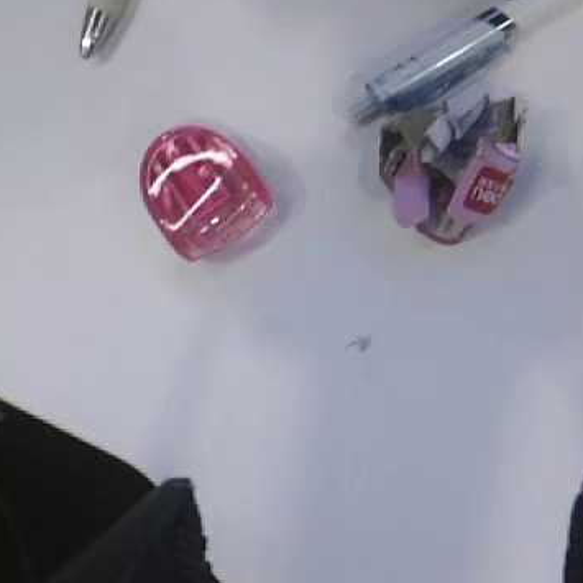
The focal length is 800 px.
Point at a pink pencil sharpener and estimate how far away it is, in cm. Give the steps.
Location: (204, 188)
Endpoints: (164, 133), (236, 241)
Apparent size = sqrt((236 - 164)**2 + (241 - 133)**2) = 130 px
Actual size ~ 4.2 cm
Depth = focal length * actual size / apparent size = 800 * 4.2 / 130 = 25.8 cm
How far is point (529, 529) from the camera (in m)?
0.273
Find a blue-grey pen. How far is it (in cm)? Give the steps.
Location: (462, 55)
Endpoints: (475, 18), (500, 58)
Apparent size = sqrt((500 - 475)**2 + (58 - 18)**2) = 47 px
Actual size ~ 1.5 cm
Depth = focal length * actual size / apparent size = 800 * 1.5 / 47 = 25.5 cm
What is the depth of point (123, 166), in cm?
28.7
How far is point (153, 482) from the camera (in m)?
0.284
